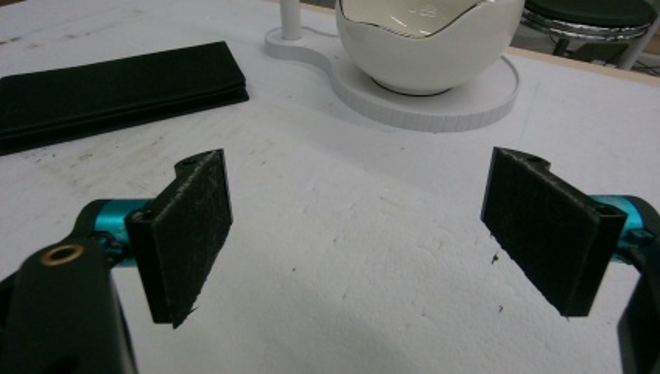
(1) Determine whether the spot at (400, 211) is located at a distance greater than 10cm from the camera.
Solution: yep
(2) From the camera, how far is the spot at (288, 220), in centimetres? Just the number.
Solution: 19.7
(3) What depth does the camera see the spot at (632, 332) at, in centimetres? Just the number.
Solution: 6.2
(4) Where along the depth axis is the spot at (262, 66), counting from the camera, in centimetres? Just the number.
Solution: 33.8
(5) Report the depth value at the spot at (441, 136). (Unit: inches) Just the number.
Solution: 10.1
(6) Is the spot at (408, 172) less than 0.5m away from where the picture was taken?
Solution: yep
